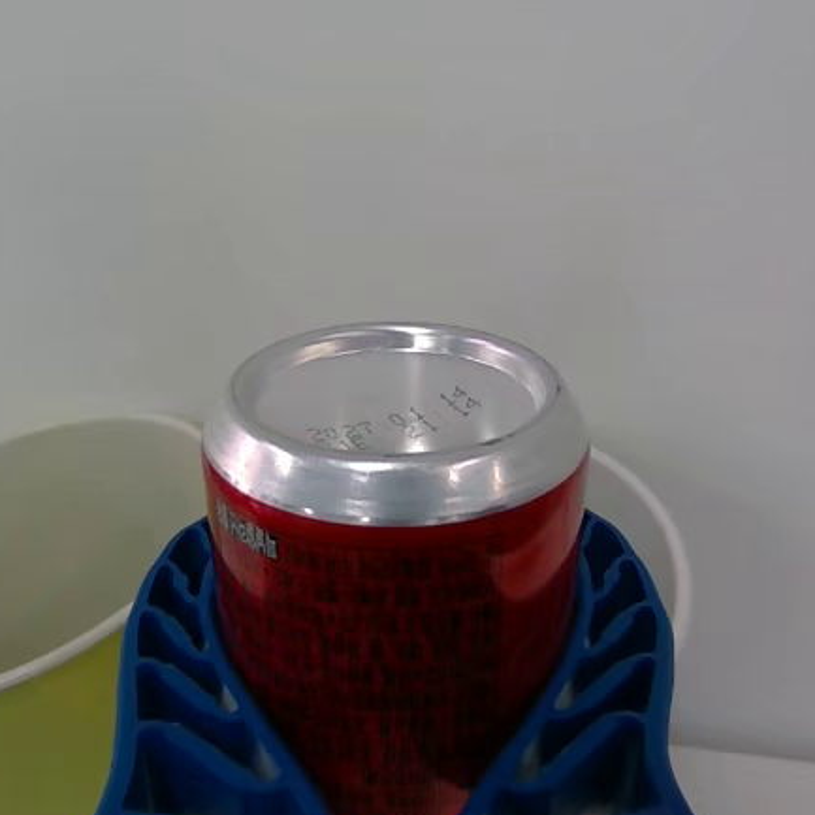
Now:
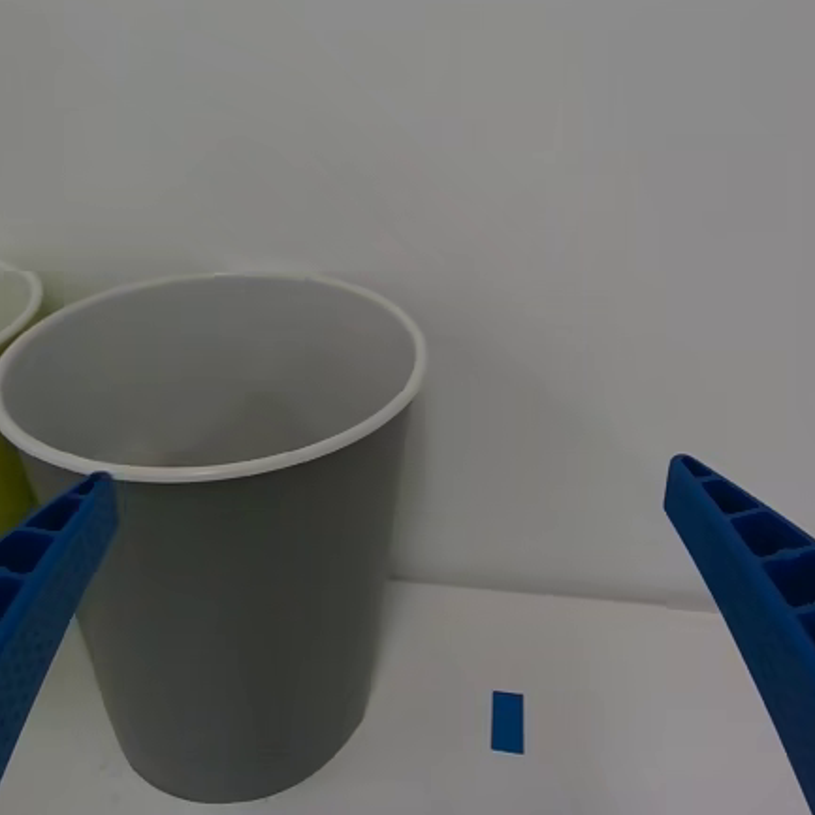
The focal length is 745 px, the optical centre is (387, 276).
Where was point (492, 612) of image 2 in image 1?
[765, 803]
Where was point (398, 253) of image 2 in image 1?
[622, 404]
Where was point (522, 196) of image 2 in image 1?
[778, 334]
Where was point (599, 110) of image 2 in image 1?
out of view
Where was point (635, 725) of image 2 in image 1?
out of view
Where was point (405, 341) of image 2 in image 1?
[658, 539]
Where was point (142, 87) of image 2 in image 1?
[313, 245]
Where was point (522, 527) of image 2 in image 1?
[790, 697]
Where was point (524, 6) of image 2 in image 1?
[772, 114]
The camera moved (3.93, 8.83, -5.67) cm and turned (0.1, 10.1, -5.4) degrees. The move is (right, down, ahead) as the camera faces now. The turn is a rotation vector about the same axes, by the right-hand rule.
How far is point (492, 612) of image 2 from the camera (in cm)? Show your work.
In image 1: (765, 803)
Lens distortion: too large to triangulate
Depth ≈ 50.3 cm
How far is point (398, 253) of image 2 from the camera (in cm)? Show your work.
In image 1: (622, 404)
Lens distortion: small
Corrected for the turn = (622, 404) rotated by (-0.1, -10.1, 5.4) degrees = (472, 415)
Parallax in y = 415 - 253 = 162 px
Pixels from centre = 415 - 276 = 139 px
Depth = (focal length × move down - pixels from centre × move ahead) / parallax = (745 × 8.83 - 139 × (-5.67)) / 162 = (6578.35 - (-788.13)) / 162 = 7366.48 / 162 = 45.5 cm
